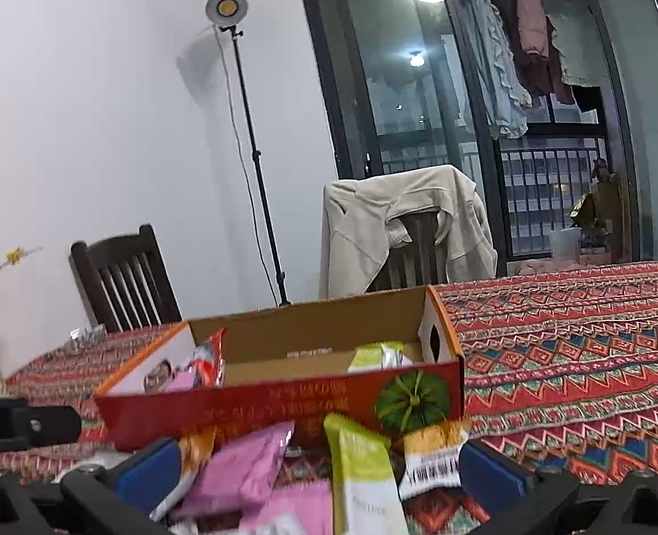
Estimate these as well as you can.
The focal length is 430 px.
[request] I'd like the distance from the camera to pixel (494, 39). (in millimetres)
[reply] 2316 millimetres
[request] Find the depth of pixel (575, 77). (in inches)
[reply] 98.9 inches
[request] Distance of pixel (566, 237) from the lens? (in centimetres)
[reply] 348.1 centimetres
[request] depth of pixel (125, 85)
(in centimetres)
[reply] 132.3 centimetres
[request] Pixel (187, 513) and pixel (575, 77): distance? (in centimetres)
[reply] 335.4 centimetres
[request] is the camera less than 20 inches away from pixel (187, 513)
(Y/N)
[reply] Y
